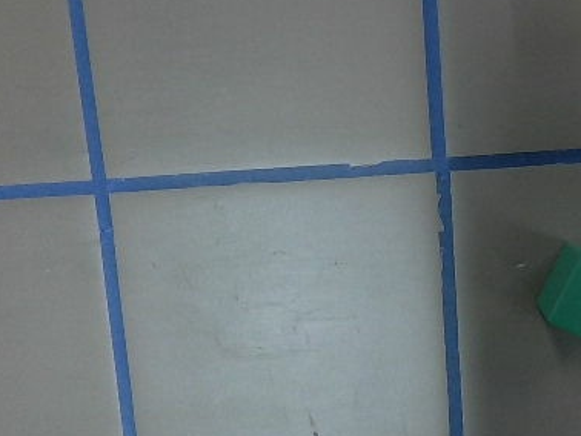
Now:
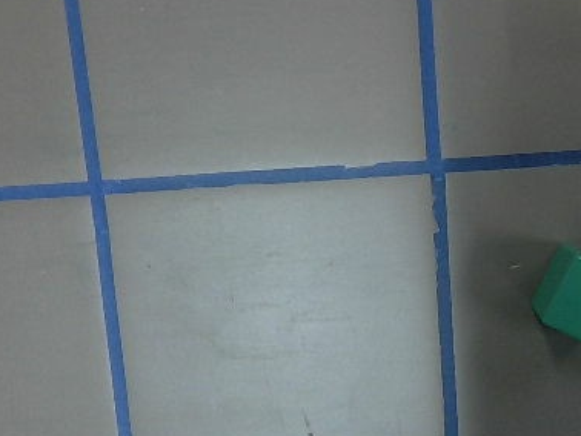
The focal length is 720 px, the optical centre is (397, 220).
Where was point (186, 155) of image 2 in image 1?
[190, 154]
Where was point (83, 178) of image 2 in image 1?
[87, 177]
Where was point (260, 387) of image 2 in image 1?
[265, 386]
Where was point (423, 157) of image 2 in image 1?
[428, 155]
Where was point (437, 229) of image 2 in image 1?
[442, 228]
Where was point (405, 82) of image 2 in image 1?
[410, 80]
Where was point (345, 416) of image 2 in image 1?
[349, 415]
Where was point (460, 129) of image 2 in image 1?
[465, 128]
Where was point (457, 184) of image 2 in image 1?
[462, 183]
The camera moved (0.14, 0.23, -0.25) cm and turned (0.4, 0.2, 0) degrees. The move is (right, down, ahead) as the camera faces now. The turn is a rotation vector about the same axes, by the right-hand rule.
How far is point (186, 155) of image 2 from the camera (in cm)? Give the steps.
Same point in image 1: (190, 154)
Lens distortion: small
Without the rotation = (190, 154) rotated by (-0.4, -0.2, 0) degrees = (187, 159)
Disparity in y = 159 - 155 = 4 px, too small to triangulate
Depth ~ 50.3 cm
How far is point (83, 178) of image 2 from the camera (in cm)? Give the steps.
Same point in image 1: (87, 177)
Lens distortion: small
Without the rotation = (87, 177) rotated by (-0.4, -0.2, 0) degrees = (84, 182)
Disparity in y = 182 - 178 = 4 px, too small to triangulate
Depth ~ 50.9 cm
